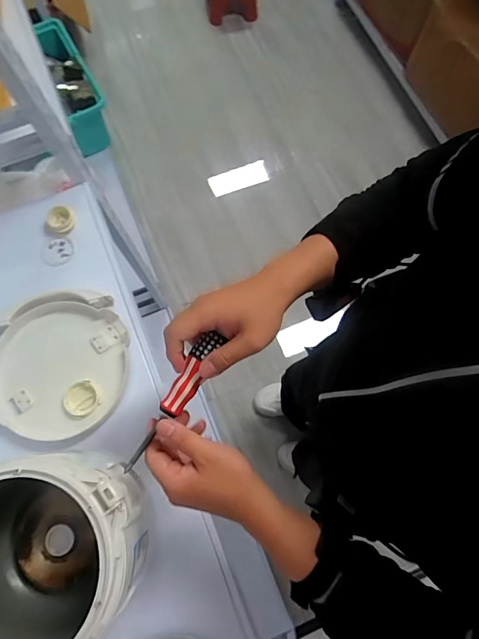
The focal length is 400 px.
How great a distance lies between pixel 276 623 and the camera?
126.0 centimetres

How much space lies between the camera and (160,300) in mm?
1536

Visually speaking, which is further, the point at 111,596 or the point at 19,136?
the point at 19,136

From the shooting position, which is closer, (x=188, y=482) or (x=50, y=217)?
(x=188, y=482)

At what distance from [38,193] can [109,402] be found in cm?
111.6

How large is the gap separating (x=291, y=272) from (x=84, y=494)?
0.310 metres

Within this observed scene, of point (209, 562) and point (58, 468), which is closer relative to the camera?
point (58, 468)

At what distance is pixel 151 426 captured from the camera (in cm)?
44.0

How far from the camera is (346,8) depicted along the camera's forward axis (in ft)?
6.821

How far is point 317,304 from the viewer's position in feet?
1.622

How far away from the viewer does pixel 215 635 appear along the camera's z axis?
0.542 m

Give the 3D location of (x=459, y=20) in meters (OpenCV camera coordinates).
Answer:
(0.760, -1.030, 1.385)

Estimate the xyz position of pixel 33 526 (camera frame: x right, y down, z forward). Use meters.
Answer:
(-0.258, 0.258, 0.502)

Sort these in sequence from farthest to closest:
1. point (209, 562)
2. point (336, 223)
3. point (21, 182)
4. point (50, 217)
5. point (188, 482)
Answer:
1. point (21, 182)
2. point (50, 217)
3. point (209, 562)
4. point (336, 223)
5. point (188, 482)

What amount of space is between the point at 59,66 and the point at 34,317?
1.420m

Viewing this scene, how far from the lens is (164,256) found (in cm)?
194.7

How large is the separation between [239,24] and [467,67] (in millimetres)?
1350

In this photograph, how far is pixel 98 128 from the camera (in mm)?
1632

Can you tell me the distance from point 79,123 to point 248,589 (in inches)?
68.91

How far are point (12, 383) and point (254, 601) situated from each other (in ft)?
3.633

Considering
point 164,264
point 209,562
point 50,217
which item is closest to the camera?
point 209,562

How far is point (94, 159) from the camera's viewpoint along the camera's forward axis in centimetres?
168.6

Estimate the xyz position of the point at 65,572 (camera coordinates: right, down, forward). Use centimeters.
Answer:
(-20.9, 30.3, 48.2)
